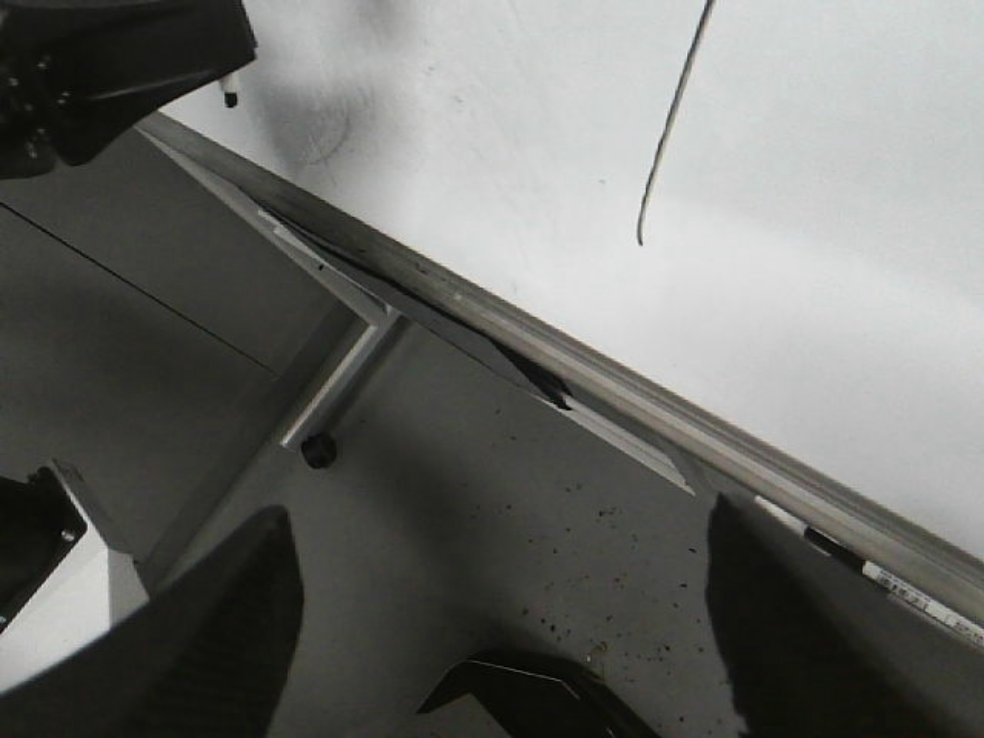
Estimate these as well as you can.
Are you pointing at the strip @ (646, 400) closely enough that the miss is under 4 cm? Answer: No.
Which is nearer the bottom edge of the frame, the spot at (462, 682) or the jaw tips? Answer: The spot at (462, 682).
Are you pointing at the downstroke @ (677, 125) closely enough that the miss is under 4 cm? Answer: No.
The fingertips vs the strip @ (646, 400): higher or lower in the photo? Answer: Lower.
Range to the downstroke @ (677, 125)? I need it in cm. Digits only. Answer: 24.0
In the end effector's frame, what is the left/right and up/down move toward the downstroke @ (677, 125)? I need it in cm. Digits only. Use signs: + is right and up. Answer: [5.8, 5.4]
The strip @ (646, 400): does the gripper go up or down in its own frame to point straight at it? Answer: down
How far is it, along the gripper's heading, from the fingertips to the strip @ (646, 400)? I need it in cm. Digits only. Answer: 16.5
